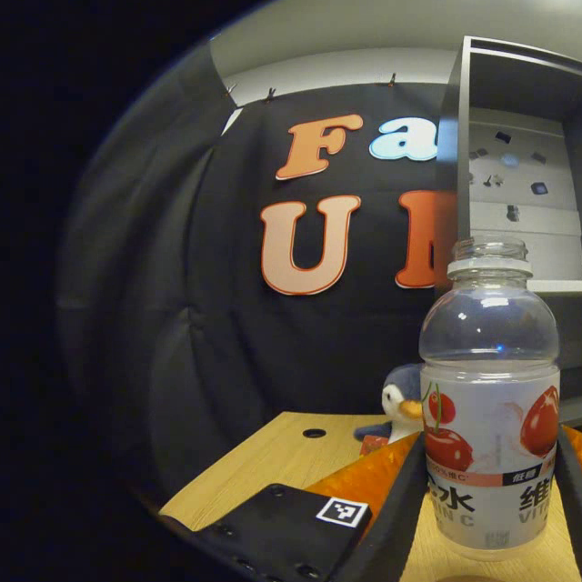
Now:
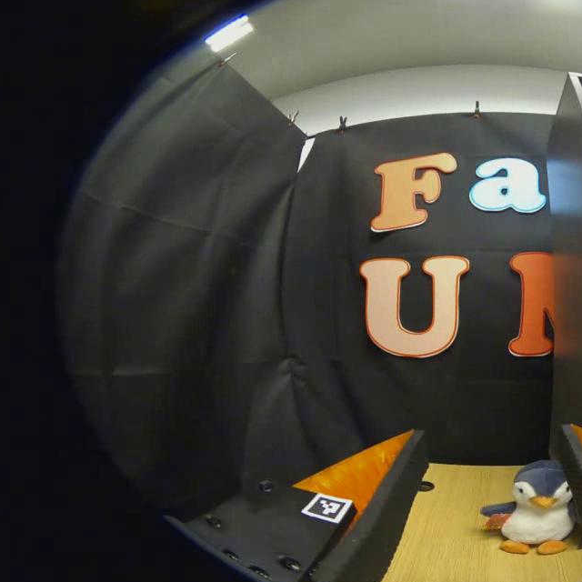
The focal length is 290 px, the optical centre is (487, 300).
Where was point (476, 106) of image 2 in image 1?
[392, 77]
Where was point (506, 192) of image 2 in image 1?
[403, 144]
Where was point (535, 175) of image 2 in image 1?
[432, 131]
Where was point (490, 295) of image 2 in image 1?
[379, 230]
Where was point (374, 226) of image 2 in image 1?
[278, 175]
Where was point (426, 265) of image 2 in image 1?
[321, 204]
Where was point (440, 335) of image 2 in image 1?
[329, 269]
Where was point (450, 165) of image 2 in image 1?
[357, 123]
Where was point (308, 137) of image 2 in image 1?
[238, 107]
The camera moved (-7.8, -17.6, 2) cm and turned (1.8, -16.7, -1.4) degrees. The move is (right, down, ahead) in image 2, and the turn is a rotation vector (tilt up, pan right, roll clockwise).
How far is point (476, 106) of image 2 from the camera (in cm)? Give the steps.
Same point in image 1: (392, 77)
Lens distortion: too large to triangulate
Depth by eye ≈ 90.3 cm
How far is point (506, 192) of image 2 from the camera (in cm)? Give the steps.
Same point in image 1: (403, 144)
Lens distortion: too large to triangulate
Depth by eye ≈ 82.9 cm
